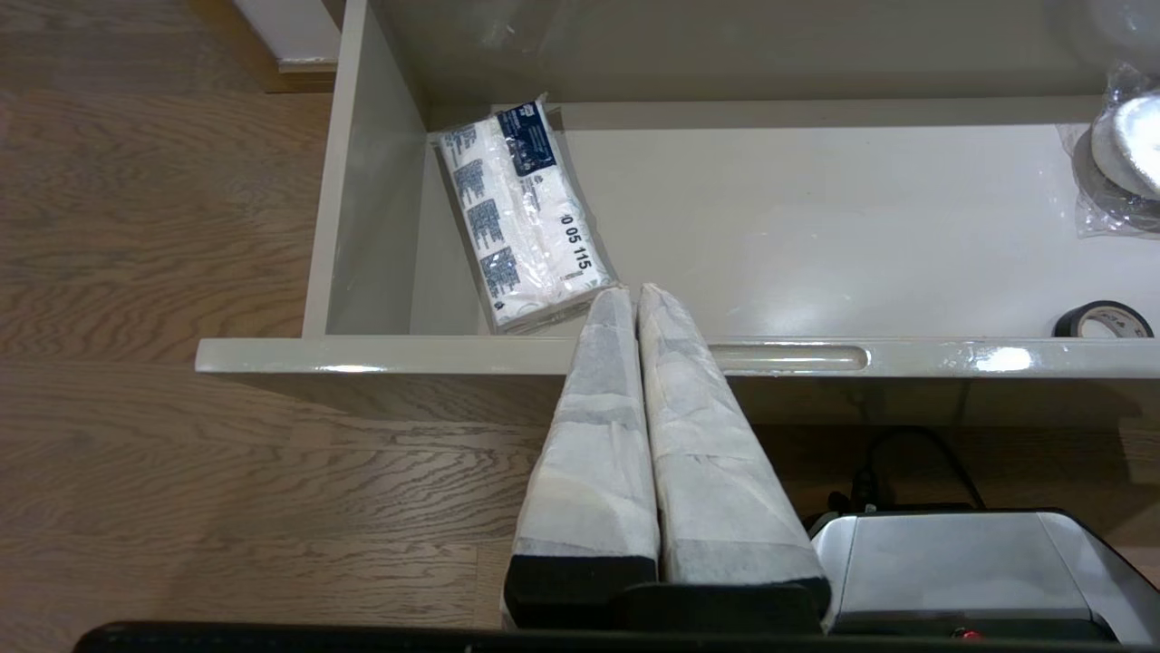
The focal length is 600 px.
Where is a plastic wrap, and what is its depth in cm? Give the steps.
Pixel: (546, 273)
Endpoints: (467, 238), (577, 198)
Apparent size = sqrt((577 - 467)^2 + (238 - 198)^2) = 117 px
Real size: about 9.9 cm
Distance from the camera = focal length * real size / apparent size = 600 * 9.9 / 117 = 50.8 cm
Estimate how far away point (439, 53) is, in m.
0.500
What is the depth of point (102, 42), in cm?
113.9
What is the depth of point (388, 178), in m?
0.470
